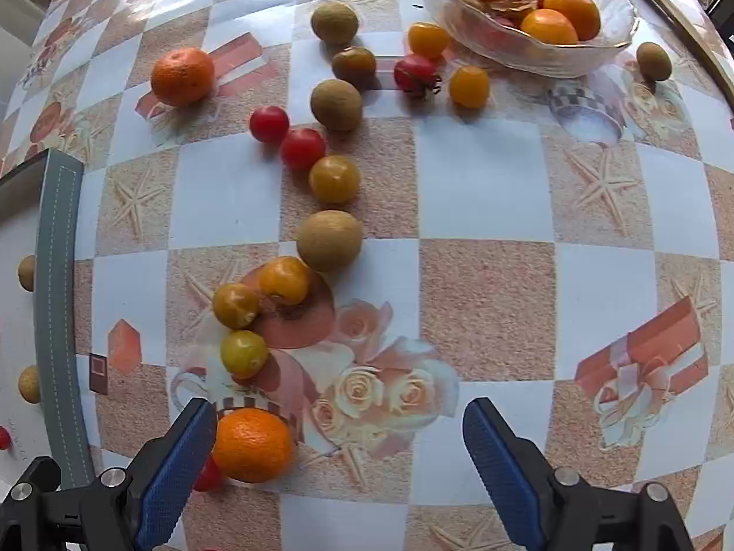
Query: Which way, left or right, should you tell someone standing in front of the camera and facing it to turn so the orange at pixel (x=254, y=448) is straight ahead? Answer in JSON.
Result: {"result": "right"}
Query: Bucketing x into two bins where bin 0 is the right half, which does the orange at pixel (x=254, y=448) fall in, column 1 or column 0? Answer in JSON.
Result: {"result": "column 1"}
